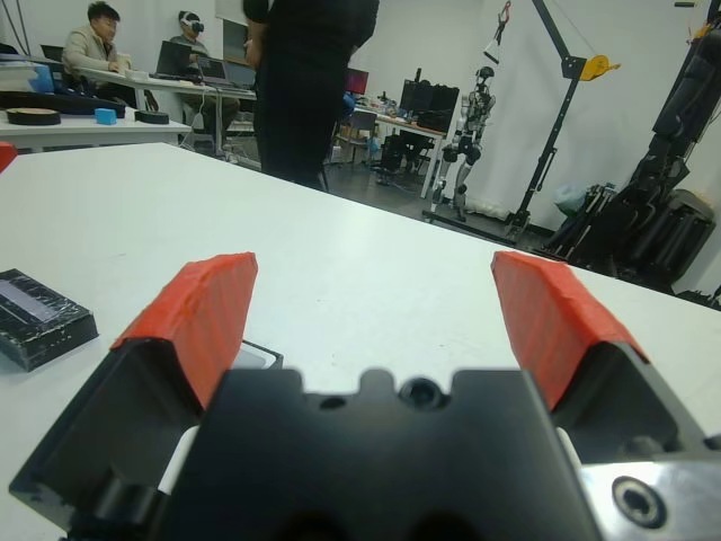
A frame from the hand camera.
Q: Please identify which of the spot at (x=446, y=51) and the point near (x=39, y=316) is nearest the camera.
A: point near (x=39, y=316)
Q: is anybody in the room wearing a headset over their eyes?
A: yes, a seated person in the back is wearing one.
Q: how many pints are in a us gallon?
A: there are 8 pints in a us gallon.
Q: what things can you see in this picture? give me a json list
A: ["gripper with red pads", "white table", "black box", "people", "laptops", "humanoid robot", "black hoist with a yellow part", "desks", "vr headset"]
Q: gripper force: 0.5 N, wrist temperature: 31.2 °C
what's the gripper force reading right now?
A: the gripper force is 0.5 N.
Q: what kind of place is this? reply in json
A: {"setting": "indoor robotics lab or workspace"}
